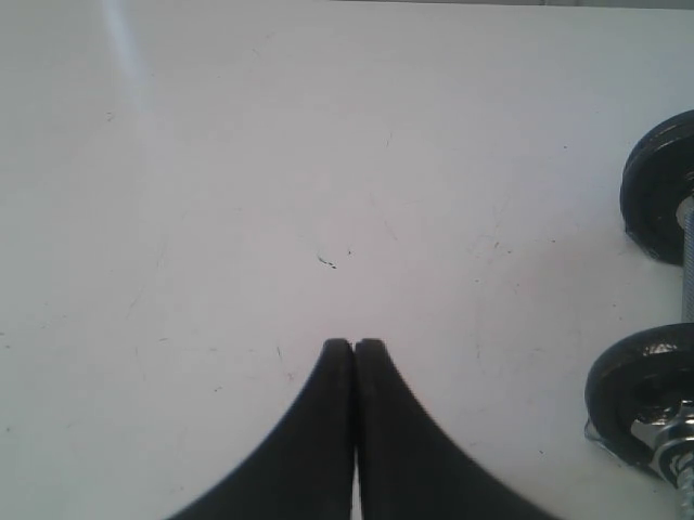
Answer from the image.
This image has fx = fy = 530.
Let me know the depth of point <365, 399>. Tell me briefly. Looking through the camera, point <365, 399> is about 89 millimetres away.
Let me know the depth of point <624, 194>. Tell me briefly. Looking through the camera, point <624, 194> is about 323 millimetres away.
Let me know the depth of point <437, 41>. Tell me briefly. Looking through the camera, point <437, 41> is about 580 millimetres away.
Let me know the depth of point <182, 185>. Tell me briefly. Looking through the camera, point <182, 185> is about 382 millimetres away.
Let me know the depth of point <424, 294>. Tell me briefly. Looking through the camera, point <424, 294> is about 304 millimetres away.
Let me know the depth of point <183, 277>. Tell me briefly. Looking through the camera, point <183, 277> is about 312 millimetres away.
